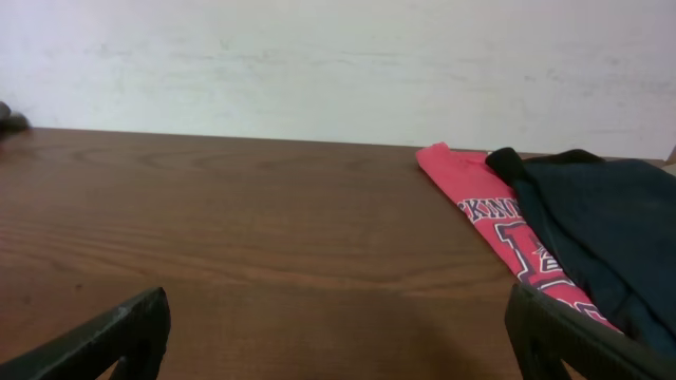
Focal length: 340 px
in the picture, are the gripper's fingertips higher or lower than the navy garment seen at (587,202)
lower
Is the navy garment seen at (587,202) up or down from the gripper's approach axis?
down
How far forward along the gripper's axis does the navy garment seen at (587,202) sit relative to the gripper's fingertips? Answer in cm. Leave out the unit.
30.0
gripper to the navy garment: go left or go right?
right
